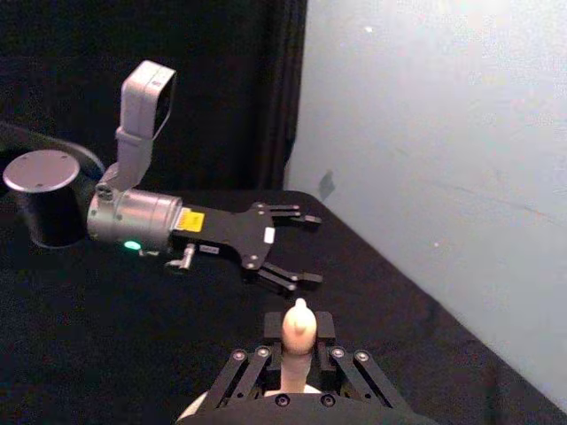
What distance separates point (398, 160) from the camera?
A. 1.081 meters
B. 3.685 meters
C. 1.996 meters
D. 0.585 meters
D.
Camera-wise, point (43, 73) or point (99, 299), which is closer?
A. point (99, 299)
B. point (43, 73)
A.
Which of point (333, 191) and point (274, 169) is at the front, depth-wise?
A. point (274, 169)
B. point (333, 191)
B.
